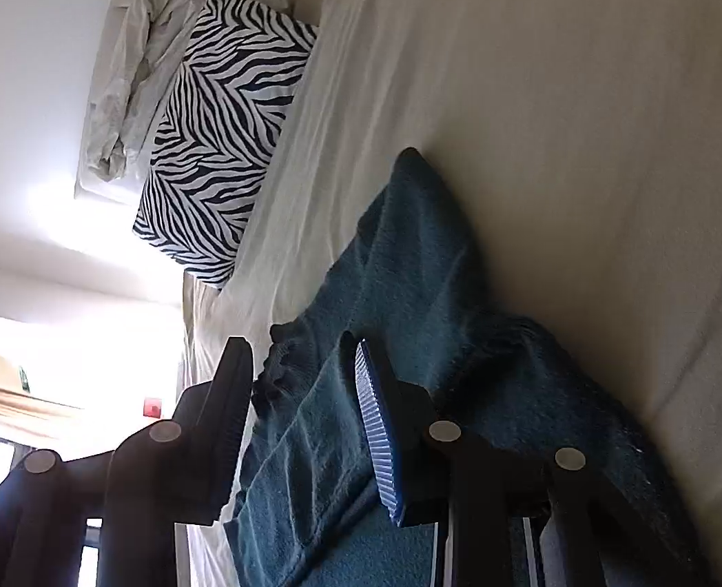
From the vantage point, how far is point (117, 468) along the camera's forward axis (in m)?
0.07

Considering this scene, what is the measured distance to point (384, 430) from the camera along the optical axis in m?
0.10

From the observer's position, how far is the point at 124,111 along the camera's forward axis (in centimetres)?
90.6

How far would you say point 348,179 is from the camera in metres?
0.41

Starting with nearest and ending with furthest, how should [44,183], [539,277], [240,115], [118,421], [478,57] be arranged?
[539,277] → [478,57] → [240,115] → [44,183] → [118,421]

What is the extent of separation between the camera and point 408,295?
0.889 ft

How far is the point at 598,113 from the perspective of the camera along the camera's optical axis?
0.513 ft

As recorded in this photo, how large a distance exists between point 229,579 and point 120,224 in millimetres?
2310

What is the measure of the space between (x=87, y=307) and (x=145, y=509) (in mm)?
2902

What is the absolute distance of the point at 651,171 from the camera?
13.3cm

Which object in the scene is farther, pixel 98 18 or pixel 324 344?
pixel 98 18

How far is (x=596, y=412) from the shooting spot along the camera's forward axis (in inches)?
5.48

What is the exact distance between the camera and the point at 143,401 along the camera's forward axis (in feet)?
9.29

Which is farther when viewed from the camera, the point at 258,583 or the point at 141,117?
the point at 141,117

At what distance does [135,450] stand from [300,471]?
30.9 centimetres

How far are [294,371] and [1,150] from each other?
248.1cm

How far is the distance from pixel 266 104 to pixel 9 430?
308.8cm

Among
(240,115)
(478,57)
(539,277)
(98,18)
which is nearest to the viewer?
(539,277)

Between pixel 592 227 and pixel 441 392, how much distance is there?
4.23 inches

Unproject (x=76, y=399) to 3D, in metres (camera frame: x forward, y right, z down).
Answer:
(2.573, -2.056, 0.859)

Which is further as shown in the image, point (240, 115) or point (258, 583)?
point (240, 115)

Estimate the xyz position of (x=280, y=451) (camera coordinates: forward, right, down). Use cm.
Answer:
(39.9, -7.5, 15.9)

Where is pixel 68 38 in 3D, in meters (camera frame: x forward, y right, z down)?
(1.453, -1.427, -1.244)
